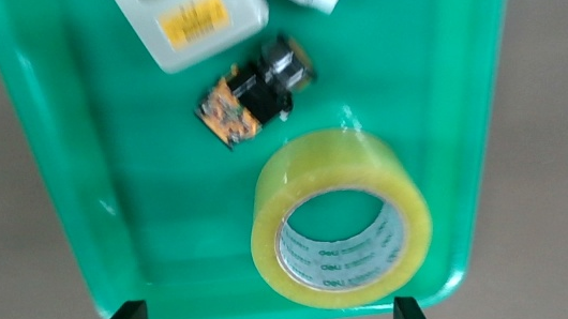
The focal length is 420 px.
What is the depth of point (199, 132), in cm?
26.4
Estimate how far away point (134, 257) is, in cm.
30.3
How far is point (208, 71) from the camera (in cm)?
24.6
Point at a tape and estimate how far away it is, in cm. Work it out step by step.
Position in the image: (354, 271)
Edges: (341, 130), (341, 307)
Size in the image = 307 - 130 = 177 px
Physical size ≈ 12.0 cm
Distance = focal length * physical size / size in the image = 420 * 12.0 / 177 = 28.5 cm
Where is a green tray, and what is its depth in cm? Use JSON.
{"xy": [153, 198], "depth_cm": 28.5}
